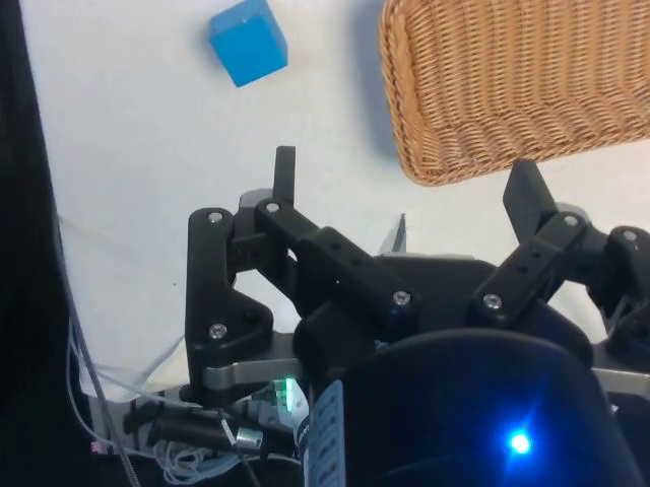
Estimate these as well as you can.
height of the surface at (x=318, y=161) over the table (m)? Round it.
0.00 meters

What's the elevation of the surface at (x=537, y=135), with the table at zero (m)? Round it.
0.04 meters

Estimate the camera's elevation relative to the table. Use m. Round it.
0.56 meters

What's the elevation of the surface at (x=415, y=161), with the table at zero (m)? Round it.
0.07 meters

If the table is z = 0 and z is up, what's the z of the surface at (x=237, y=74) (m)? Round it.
0.05 meters

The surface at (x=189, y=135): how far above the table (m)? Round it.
0.00 meters

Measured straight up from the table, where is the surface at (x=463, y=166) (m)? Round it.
0.06 meters

